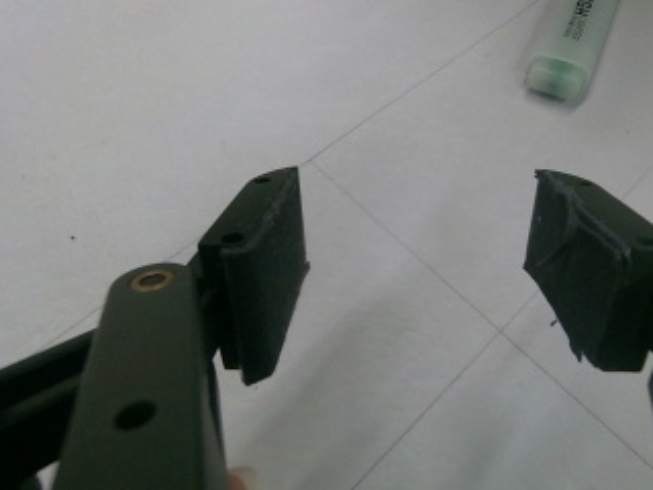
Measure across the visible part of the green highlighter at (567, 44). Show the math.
Real size ≈ 2.7 cm
Endpoints: (536, 33), (599, 55)
Size in pixels = √((599 − 536)² + (55 − 33)²) = 67 px
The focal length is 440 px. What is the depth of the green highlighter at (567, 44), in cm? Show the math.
Distance from the camera = focal length × real size / size in pixels = 440 × 2.7 / 67 = 17.7 cm
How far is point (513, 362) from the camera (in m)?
0.130
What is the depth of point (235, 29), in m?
0.204
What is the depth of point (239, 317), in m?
0.079
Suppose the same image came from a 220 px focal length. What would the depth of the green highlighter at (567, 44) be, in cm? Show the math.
Distance from the camera = focal length × real size / size in pixels = 220 × 2.7 / 67 = 8.9 cm
